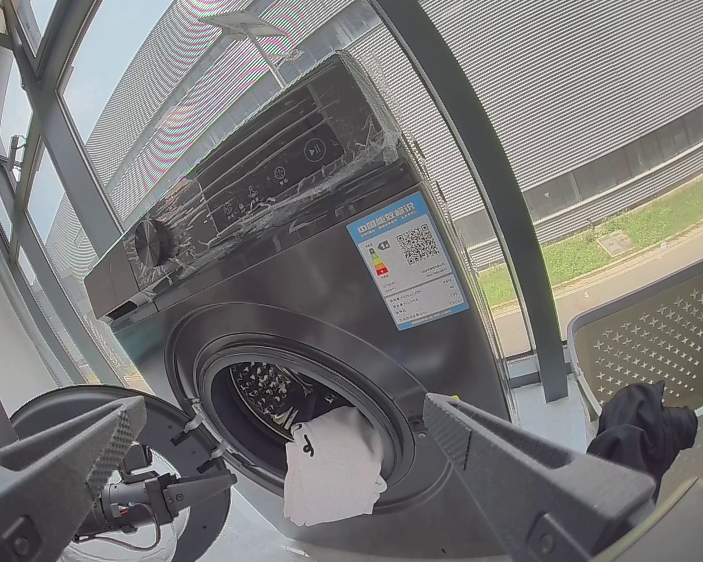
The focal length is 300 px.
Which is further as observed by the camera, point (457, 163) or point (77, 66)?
point (77, 66)

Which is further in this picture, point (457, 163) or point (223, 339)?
point (457, 163)

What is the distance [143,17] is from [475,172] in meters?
1.264

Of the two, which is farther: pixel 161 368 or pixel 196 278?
pixel 161 368

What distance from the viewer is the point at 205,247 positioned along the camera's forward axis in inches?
11.27

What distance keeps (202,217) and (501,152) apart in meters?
0.564

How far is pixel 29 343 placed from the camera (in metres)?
2.177

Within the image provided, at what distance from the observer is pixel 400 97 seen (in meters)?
0.609

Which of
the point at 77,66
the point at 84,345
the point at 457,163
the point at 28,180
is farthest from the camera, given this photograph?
the point at 84,345

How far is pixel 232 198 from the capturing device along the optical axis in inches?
10.21

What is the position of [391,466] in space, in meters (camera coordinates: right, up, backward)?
(0.066, -0.264, -0.399)

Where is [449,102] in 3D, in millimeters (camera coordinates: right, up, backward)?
(204, 337, -519)

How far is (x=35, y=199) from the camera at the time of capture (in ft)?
5.252

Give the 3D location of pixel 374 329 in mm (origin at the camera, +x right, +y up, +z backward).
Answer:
(23, -47, -294)

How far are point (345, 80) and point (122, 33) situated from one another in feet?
4.399

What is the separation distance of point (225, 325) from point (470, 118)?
57.0cm

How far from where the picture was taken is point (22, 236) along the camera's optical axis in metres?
1.685

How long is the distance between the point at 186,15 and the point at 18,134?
6.772ft

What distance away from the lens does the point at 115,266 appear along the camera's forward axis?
36.5 centimetres

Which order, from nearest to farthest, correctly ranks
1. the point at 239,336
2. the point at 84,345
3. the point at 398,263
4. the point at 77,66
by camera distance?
1. the point at 398,263
2. the point at 239,336
3. the point at 77,66
4. the point at 84,345

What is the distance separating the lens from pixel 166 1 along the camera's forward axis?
628 mm

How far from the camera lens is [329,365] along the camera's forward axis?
339 mm

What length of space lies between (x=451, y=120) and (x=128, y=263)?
0.626 meters
